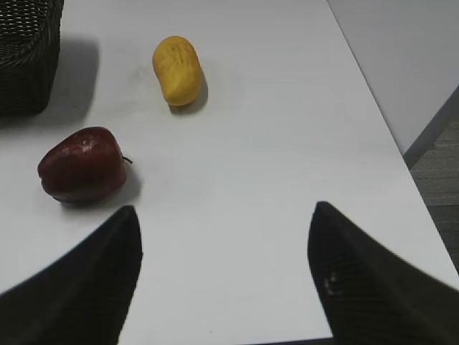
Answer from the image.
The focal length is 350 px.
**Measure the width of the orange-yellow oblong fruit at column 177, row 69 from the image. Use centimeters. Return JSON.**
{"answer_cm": 5.7}

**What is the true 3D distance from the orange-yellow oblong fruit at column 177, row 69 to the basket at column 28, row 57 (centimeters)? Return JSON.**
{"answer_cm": 16.1}

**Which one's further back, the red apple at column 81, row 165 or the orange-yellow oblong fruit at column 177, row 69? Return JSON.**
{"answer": "orange-yellow oblong fruit"}

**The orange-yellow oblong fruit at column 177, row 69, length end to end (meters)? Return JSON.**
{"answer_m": 0.102}

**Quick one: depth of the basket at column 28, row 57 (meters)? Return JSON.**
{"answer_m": 0.368}

